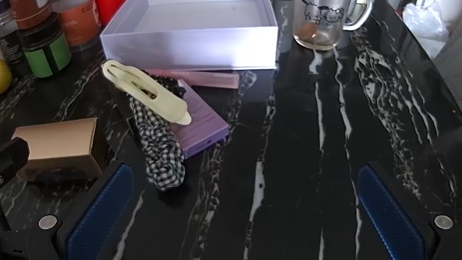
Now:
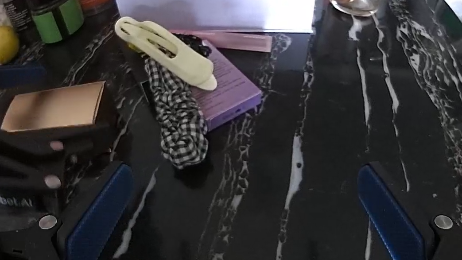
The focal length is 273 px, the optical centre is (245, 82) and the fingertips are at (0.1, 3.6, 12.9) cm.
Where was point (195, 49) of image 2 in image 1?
[172, 91]
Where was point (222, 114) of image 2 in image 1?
[196, 145]
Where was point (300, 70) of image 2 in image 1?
[264, 103]
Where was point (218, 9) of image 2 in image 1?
[192, 50]
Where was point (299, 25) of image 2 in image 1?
[264, 63]
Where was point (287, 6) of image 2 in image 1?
[252, 46]
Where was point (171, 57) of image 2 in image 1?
[152, 98]
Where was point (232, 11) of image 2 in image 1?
[204, 52]
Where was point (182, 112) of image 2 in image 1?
[163, 144]
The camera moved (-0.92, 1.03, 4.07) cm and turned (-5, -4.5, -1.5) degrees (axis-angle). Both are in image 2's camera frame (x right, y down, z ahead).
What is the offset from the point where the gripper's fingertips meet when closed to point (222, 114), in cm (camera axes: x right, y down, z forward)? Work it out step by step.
In image 1: (196, 145)
Lens distortion: small
Without the rotation = (196, 145) rotated by (5, 4.5, 1.5) degrees = (217, 119)
Parallax in x = 217 − 222 = -5 px, too small to triangulate
Depth by eye ≈ 20.0 cm
Right of the camera = (x − centre x) × depth / focal length = (222 − 245) × 20.0 / 273 = -1.7 cm
Down from the camera = (y − centre y) × depth / focal length = (114 − 82) × 20.0 / 273 = 2.3 cm
Offset = (right, down, depth) − fingertips = (-1.7, 2.3, 20.0) − (0.1, 3.6, 12.9) = (-1.8, -1.3, 7.1) cm
Between the fingers? no
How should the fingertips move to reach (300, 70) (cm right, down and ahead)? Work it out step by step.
In image 1: (264, 103)
Lens distortion: too large to triangulate
Depth by eye ≈ 25.4 cm
Right of the camera = (x − centre x) × depth / focal length = (300 − 245) × 25.4 / 273 = 5.1 cm
Down from the camera = (y − centre y) × depth / focal length = (70 − 82) × 25.4 / 273 = -1.1 cm
Offset = (right, down, depth) − fingertips = (5.1, -1.1, 25.4) − (0.1, 3.6, 12.9) = (5.0, -4.7, 12.5) cm
Between the fingers? no
